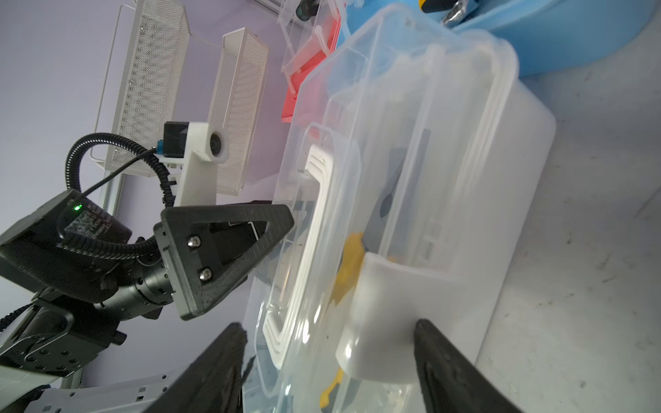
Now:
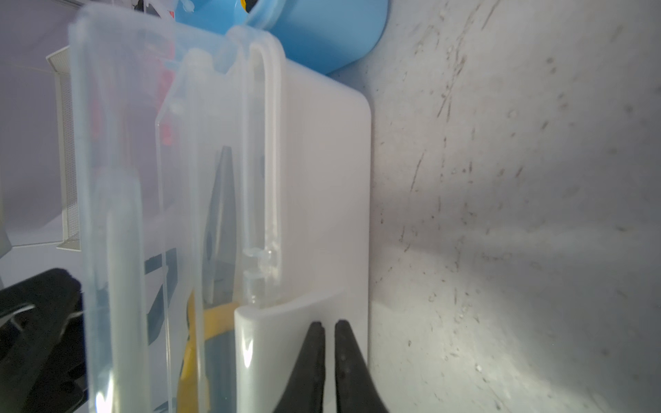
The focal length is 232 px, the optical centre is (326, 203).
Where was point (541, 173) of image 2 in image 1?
out of view
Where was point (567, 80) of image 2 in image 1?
out of view
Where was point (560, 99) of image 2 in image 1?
out of view
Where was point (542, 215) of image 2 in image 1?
out of view
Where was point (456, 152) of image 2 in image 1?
out of view
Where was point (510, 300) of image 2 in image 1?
out of view
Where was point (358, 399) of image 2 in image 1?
on the gripper
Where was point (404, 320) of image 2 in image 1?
[581, 354]
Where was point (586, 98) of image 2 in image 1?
out of view
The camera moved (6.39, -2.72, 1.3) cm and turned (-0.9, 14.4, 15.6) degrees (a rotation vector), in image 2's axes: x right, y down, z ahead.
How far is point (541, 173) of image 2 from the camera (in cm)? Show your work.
Same point in image 1: out of view, so can't triangulate
Depth: about 8.7 cm
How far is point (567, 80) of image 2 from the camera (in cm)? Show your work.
Same point in image 1: out of view, so can't triangulate
Depth: about 8.1 cm
